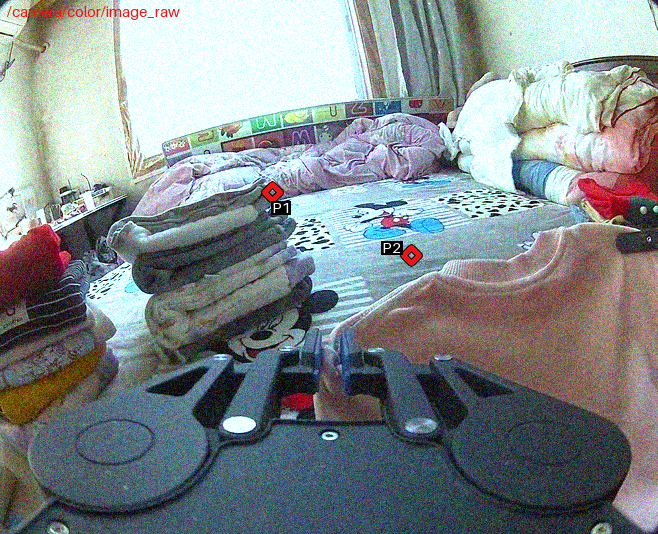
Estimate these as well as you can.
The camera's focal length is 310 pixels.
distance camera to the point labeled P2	0.536 m
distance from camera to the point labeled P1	0.429 m
